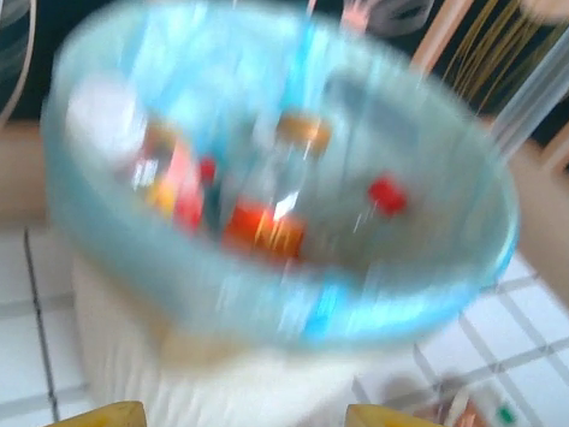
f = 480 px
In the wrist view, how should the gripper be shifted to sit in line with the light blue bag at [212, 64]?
Left 2.2 cm, up 4.1 cm.
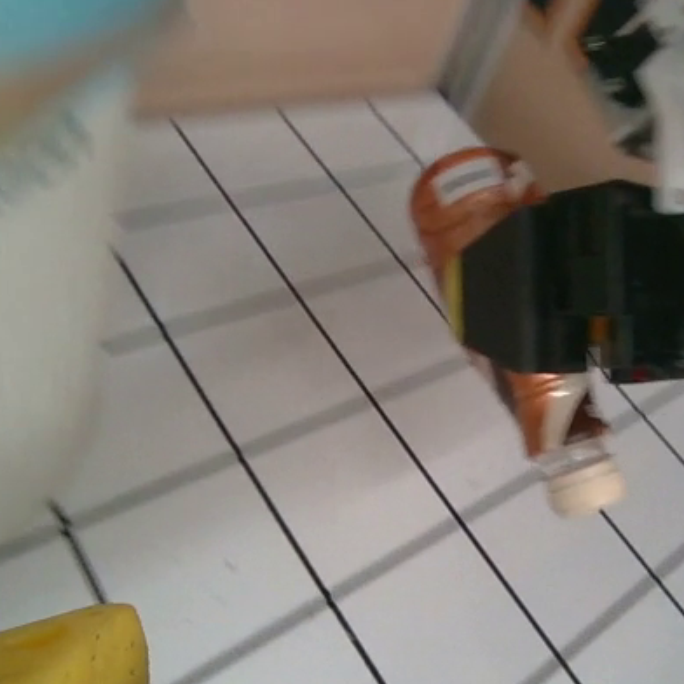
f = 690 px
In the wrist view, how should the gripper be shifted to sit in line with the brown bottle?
Right 1.9 cm, up 1.8 cm.
